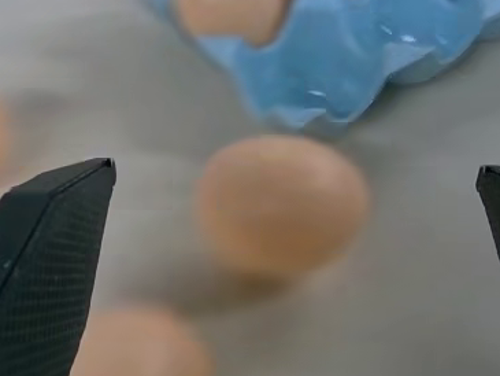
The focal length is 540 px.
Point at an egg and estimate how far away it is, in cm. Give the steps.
Position in the image: (280, 202)
Edge pixels: (282, 136), (282, 277)
Size in pixels = 277 - 136 = 141 px
Physical size: about 3.8 cm
Distance from the camera = focal length * physical size / size in pixels = 540 * 3.8 / 141 = 14.6 cm
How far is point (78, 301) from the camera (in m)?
0.083
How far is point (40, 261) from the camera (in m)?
0.068
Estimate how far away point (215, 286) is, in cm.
15.6
